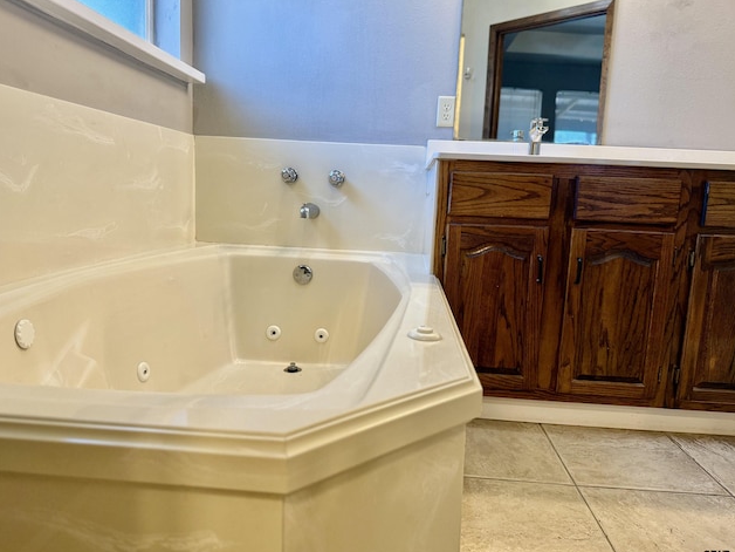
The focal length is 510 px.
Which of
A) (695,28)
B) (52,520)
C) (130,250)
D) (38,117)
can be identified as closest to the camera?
(52,520)

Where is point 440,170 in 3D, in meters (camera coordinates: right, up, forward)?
(0.24, 0.35, 1.68)

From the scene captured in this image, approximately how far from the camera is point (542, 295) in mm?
1699

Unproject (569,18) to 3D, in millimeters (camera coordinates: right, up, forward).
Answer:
(802, 1023, 2025)

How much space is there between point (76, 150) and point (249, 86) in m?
0.95

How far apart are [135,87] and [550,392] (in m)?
1.72

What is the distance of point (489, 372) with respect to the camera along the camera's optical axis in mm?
1735

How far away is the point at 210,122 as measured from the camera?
85.5 inches

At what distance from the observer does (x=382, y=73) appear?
2.10 meters

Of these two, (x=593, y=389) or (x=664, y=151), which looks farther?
(x=664, y=151)

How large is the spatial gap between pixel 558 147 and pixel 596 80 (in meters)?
0.30

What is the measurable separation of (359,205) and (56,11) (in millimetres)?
1219

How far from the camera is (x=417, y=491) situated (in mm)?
655

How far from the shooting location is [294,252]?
205 centimetres

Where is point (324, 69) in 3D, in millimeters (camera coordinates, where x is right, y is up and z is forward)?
(-177, 855, 2114)

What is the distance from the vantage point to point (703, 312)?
1.67 metres

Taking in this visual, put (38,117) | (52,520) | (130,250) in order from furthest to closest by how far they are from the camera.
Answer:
(130,250), (38,117), (52,520)

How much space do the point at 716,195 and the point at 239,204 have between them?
69.3 inches

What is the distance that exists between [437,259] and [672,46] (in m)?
1.31

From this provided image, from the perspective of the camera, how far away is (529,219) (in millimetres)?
1673

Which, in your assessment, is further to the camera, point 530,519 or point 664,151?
point 664,151

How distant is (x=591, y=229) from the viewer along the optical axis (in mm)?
1659
